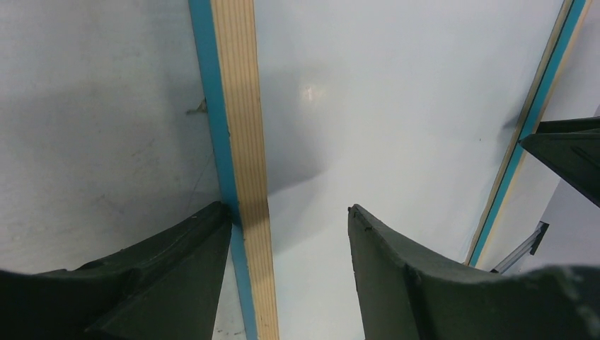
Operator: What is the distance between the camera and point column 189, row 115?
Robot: 12.5 cm
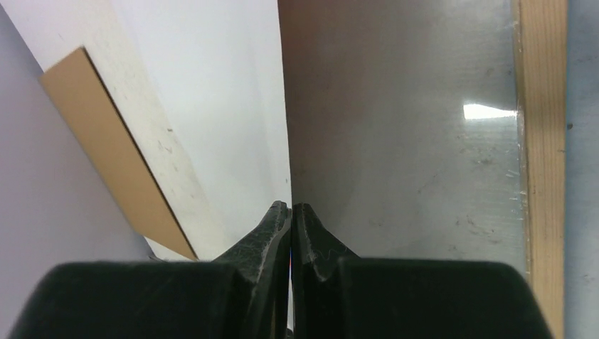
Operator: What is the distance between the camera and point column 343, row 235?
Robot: 29.7 cm
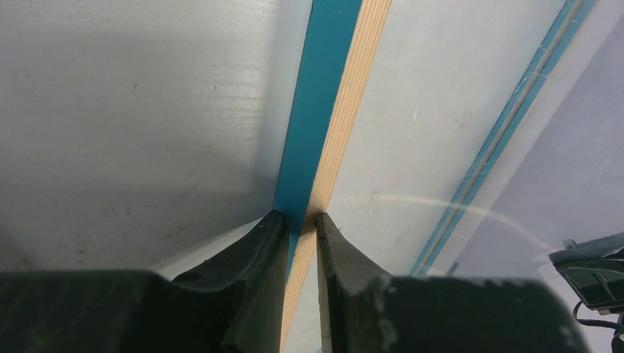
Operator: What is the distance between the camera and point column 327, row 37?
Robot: 10.8 cm
